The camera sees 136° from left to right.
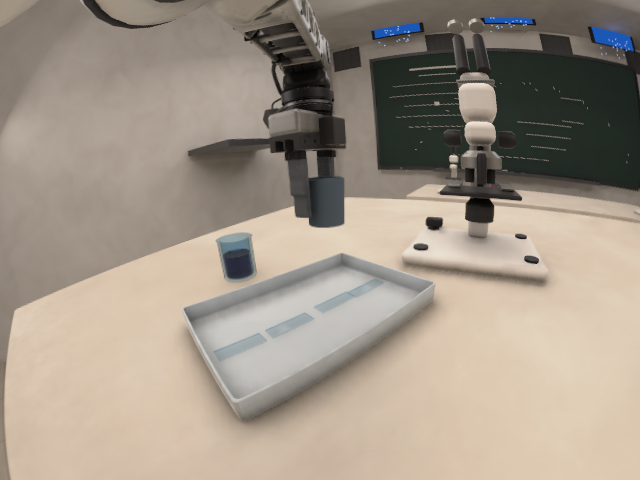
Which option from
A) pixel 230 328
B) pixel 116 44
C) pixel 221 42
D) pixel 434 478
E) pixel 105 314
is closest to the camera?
pixel 434 478

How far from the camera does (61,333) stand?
1.129 feet

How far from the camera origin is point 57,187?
1398 millimetres

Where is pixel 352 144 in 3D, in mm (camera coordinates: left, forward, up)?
(-603, 4785, 1772)

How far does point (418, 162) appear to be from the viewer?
4116 mm

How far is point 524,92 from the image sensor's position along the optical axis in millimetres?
2804

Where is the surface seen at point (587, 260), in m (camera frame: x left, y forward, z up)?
(-0.714, 0.469, -0.055)

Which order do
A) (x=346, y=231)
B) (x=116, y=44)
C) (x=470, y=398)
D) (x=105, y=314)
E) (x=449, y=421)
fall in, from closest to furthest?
1. (x=449, y=421)
2. (x=470, y=398)
3. (x=105, y=314)
4. (x=346, y=231)
5. (x=116, y=44)

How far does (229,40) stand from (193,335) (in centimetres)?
353.6

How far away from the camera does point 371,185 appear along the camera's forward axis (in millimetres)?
4832

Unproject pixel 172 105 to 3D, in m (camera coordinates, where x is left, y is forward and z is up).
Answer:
(1.473, 2.194, 1.343)

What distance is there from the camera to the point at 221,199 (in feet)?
9.560

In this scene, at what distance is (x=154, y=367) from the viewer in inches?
11.88

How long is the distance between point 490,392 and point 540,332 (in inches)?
6.24

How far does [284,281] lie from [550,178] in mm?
4262

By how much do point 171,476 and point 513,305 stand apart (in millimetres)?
530

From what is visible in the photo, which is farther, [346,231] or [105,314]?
[346,231]

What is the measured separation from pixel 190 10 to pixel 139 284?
670 mm

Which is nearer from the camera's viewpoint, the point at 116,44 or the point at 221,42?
the point at 116,44

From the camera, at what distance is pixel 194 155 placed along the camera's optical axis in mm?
2472

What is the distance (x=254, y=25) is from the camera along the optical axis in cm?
15.5

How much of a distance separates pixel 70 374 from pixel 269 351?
0.332 meters

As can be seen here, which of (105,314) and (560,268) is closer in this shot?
(105,314)
